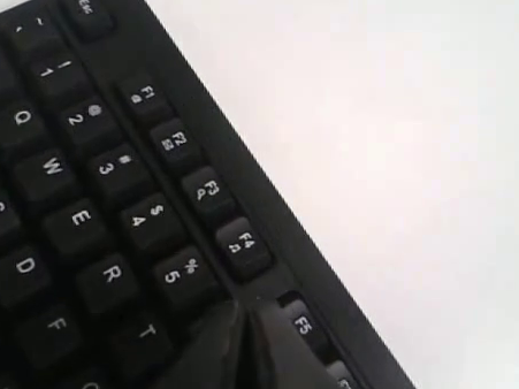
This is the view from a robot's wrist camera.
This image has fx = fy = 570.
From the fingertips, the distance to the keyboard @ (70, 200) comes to 7.8 centimetres.
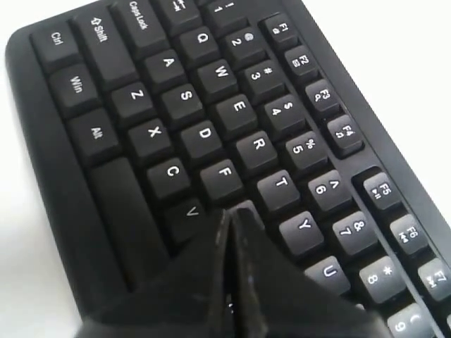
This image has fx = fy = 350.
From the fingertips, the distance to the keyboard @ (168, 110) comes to 6.6 centimetres.
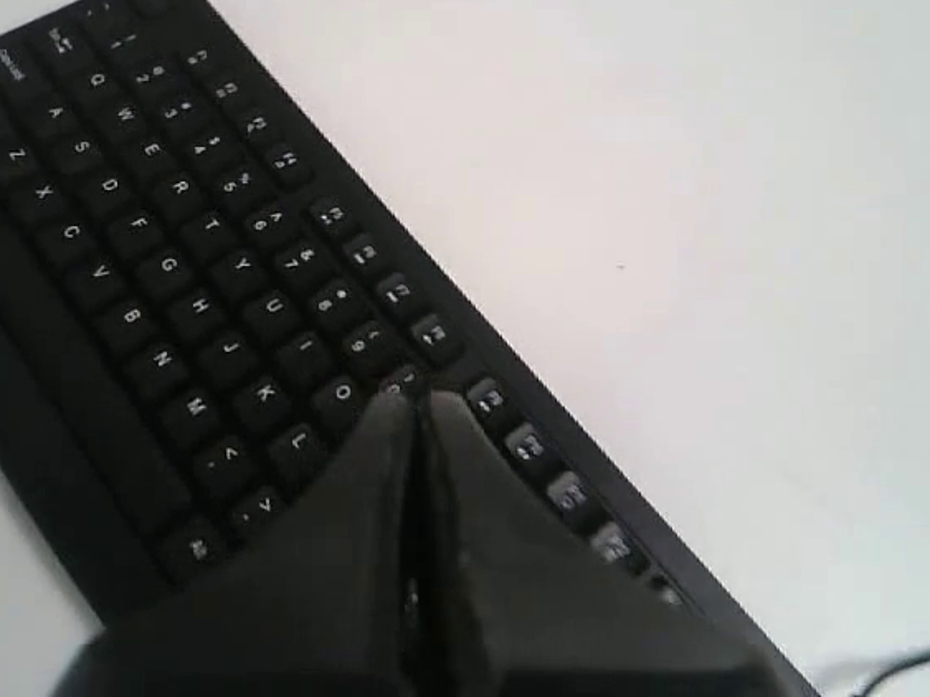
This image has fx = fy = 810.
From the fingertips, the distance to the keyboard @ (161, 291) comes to 16.9 centimetres.
